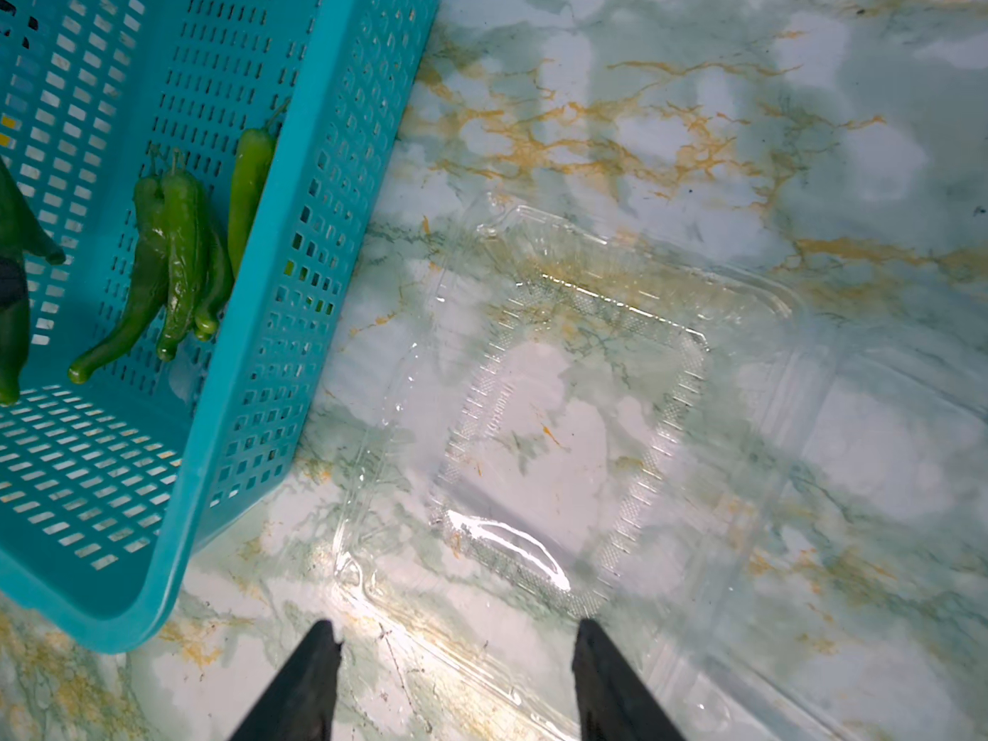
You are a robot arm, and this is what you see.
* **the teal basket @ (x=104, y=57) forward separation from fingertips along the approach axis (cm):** 30.3
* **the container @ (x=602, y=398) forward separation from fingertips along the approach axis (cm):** 13.6
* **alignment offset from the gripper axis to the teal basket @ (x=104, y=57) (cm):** left 22.4, then up 12.4
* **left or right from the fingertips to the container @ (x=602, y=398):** right
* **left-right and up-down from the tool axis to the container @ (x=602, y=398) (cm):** right 7.6, then down 2.1
